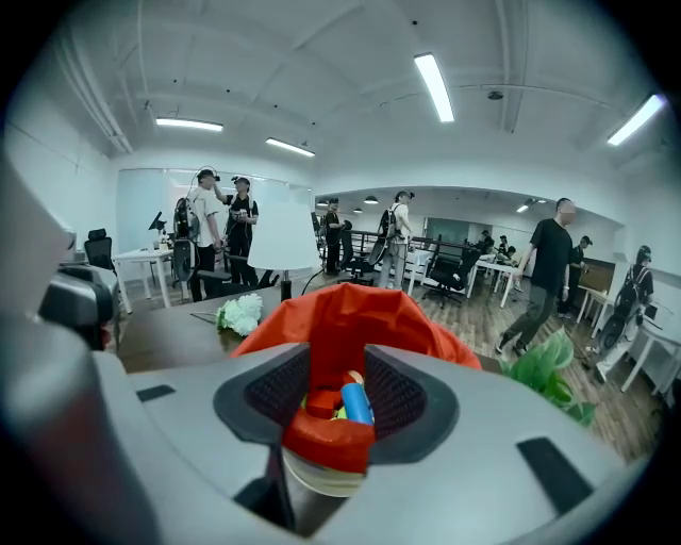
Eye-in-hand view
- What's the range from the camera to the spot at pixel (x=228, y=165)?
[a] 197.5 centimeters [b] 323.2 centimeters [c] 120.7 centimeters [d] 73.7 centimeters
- b
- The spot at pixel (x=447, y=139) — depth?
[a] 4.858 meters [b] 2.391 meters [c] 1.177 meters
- b
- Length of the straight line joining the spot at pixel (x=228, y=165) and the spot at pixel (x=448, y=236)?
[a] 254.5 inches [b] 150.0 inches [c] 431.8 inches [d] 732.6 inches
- a
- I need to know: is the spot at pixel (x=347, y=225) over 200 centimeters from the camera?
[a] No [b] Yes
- b
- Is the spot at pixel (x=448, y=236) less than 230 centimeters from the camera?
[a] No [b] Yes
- a
